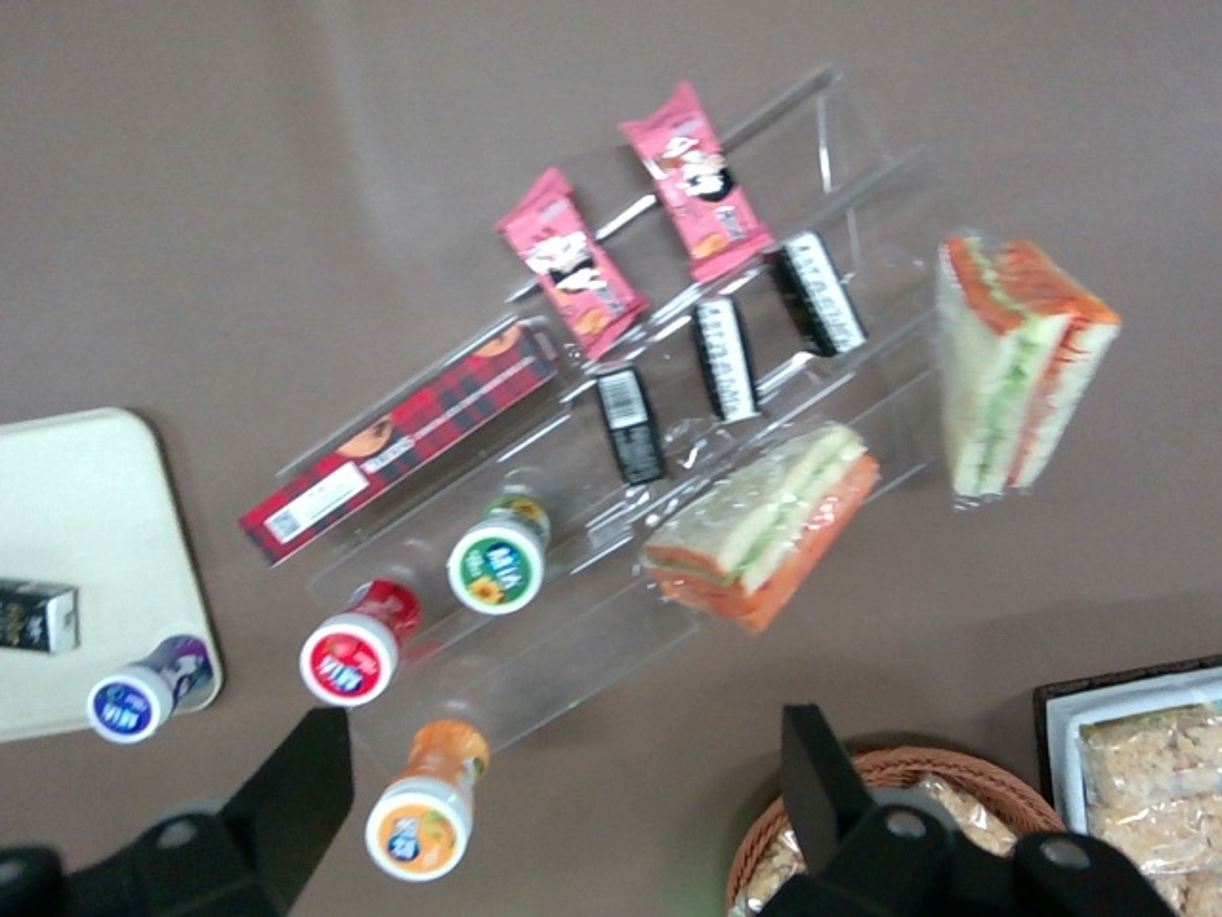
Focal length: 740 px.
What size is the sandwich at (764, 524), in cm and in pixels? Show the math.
Actual span ≈ 14.0 cm
Endpoints: (685, 604), (855, 434)
Apparent span = sqrt((855 - 685)^2 + (604 - 434)^2) = 240 px
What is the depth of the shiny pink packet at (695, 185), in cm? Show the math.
Actual span ≈ 11.6 cm
Endpoints: (656, 113), (738, 266)
Apparent span = sqrt((738 - 656)^2 + (266 - 113)^2) = 174 px
Distance from the camera = focal length * actual span / apparent span = 740 * 11.6 / 174 = 49.3 cm
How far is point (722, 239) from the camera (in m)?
0.502
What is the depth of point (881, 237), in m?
0.561
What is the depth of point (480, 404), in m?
0.478
